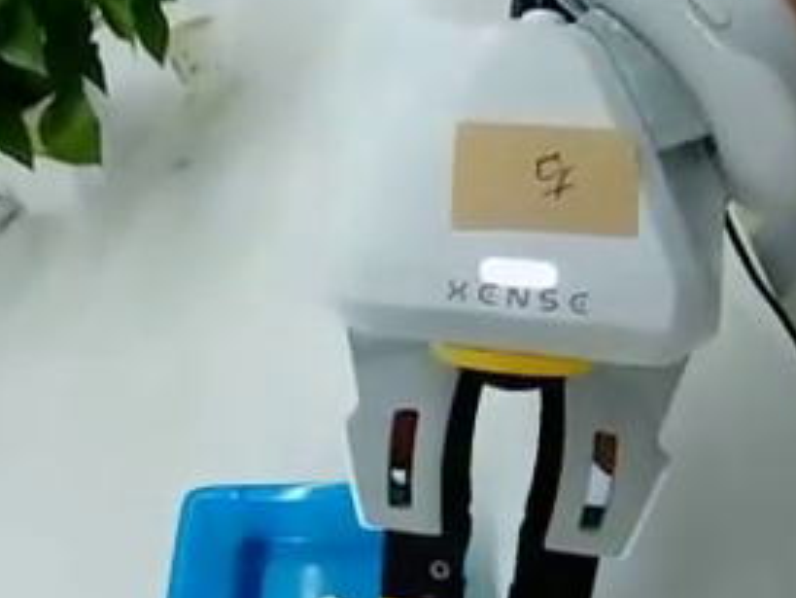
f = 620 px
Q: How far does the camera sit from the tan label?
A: about 82 millimeters
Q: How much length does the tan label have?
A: about 26 millimeters
